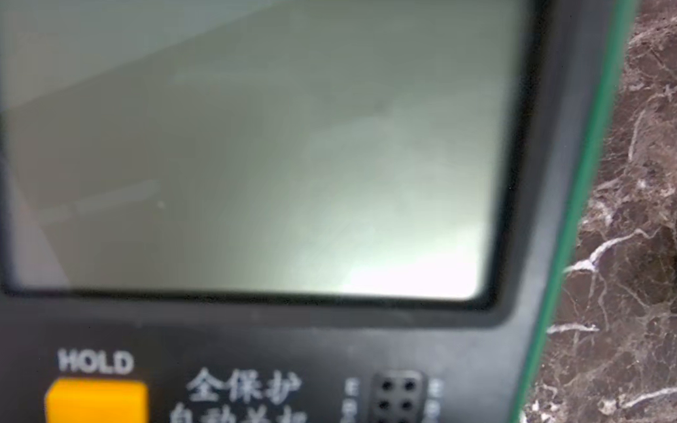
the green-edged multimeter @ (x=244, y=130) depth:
4.7 cm.
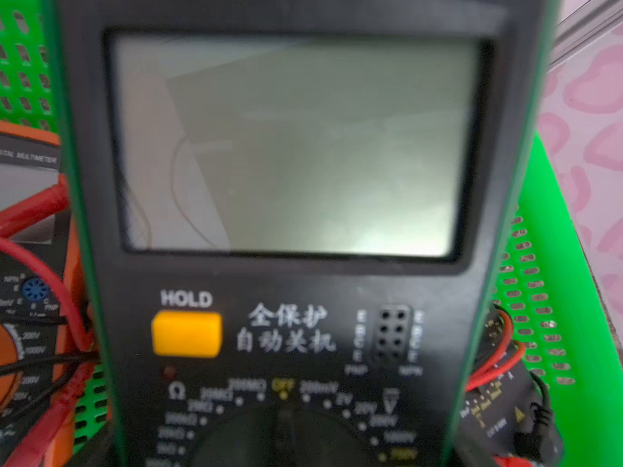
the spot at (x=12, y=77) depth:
10.7 cm.
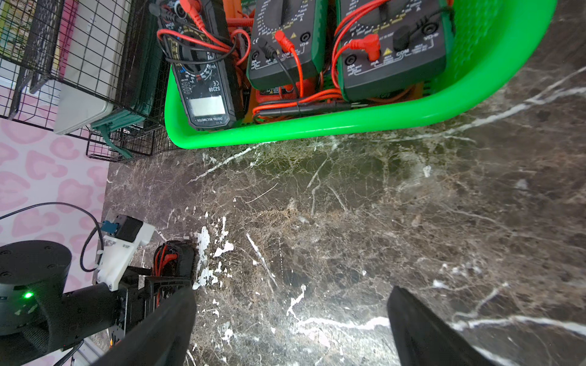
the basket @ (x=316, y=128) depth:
16.7 cm.
